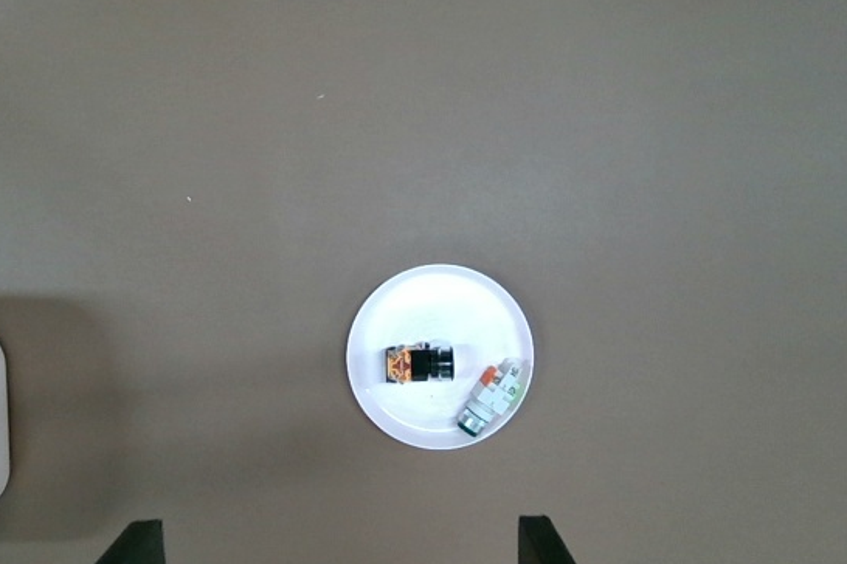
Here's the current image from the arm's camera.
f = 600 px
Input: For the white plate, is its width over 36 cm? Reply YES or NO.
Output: NO
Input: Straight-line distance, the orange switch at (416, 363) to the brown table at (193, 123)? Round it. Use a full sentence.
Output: distance from the orange switch to the brown table is roughly 33 cm
